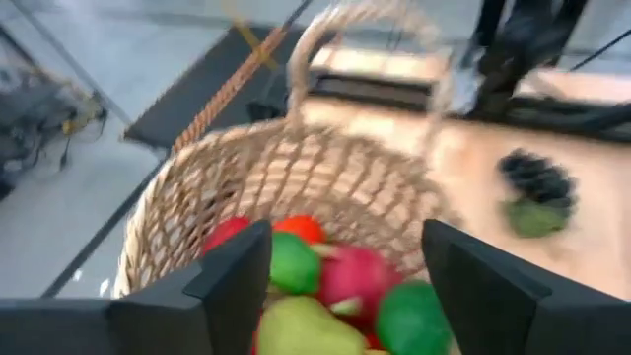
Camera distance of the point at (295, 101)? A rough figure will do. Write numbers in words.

Twenty-six centimetres.

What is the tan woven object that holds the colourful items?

It is a wicker basket.

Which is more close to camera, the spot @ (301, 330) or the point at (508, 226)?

The spot @ (301, 330).

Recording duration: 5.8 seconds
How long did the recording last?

The recording lasted 5.8 seconds.

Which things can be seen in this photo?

A basket, red and green produce-like items, dark gripper fingers, a light wooden surface, a braided cord and cables.

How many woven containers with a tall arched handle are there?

There is one woven container with a tall arched handle.

